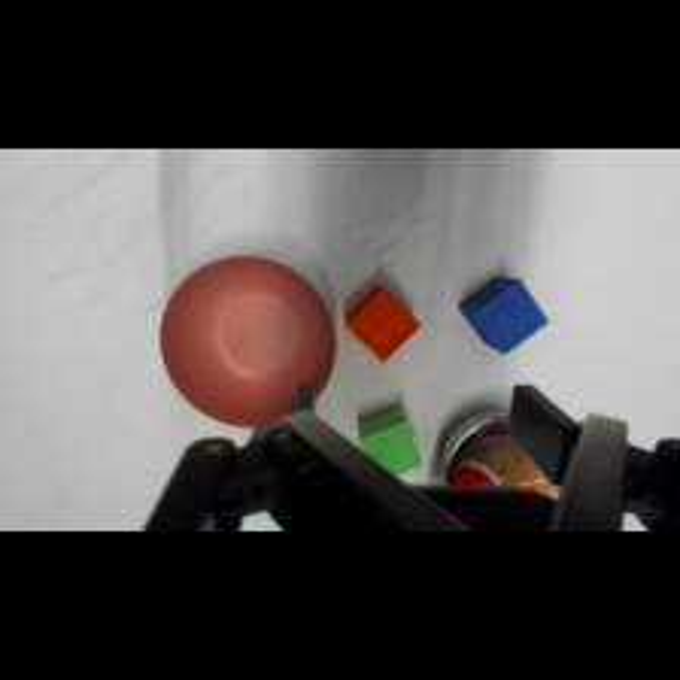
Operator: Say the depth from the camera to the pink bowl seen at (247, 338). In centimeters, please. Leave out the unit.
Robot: 41.4
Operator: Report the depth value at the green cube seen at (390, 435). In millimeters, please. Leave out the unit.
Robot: 399
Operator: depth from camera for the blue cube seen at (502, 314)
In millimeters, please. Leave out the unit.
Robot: 369
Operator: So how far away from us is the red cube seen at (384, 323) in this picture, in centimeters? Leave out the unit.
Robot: 36.9
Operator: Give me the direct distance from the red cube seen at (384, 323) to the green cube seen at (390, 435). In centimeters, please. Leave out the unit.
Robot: 12.5
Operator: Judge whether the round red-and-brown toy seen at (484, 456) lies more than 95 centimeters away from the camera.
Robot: no
